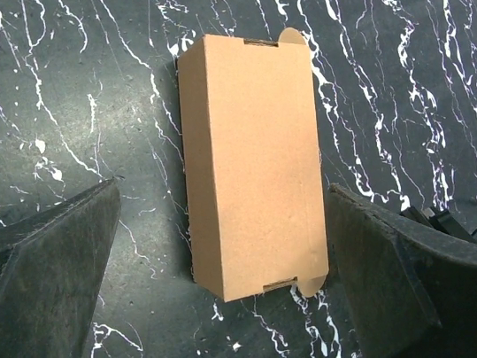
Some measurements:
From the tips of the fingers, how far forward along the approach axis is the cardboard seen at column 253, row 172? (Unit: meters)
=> 0.063 meters.
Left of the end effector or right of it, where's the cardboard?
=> Right.
